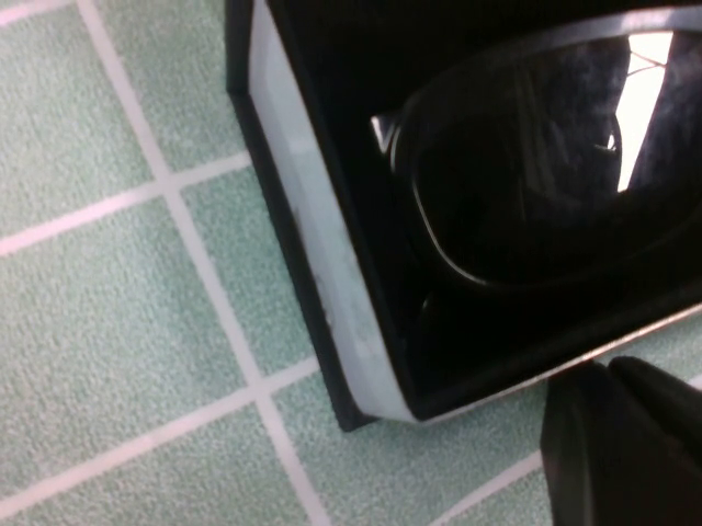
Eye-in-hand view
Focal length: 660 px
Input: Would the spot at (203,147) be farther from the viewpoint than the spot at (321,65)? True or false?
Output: True.
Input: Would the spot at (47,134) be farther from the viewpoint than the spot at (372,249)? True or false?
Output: True.
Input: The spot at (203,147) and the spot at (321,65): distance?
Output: Around 0.041m.
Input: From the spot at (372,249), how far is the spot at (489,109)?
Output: approx 0.026m
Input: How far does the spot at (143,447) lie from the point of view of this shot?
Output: 0.110m, roughly.
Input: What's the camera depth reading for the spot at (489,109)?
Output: I'd estimate 0.091m.
